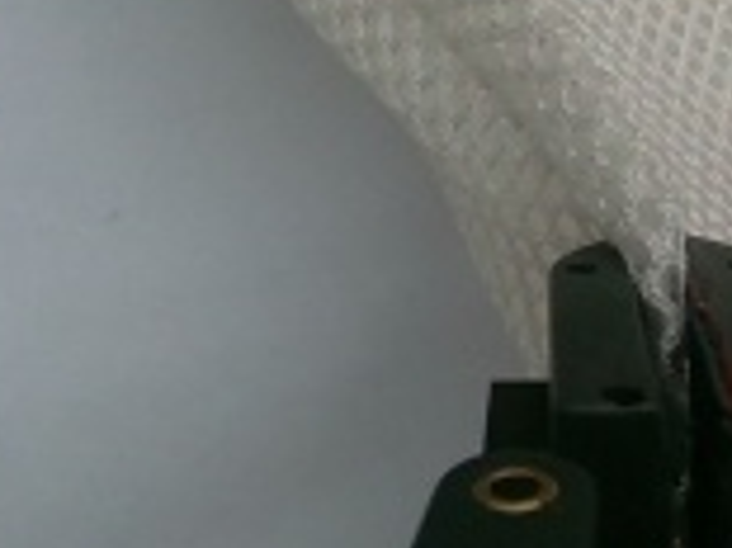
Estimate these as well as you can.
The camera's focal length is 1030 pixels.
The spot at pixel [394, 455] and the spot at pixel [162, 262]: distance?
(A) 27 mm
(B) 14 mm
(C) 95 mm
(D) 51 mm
D
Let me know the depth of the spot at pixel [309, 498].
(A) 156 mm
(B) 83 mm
A
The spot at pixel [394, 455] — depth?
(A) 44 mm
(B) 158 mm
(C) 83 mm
B
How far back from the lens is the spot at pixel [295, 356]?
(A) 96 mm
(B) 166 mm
B
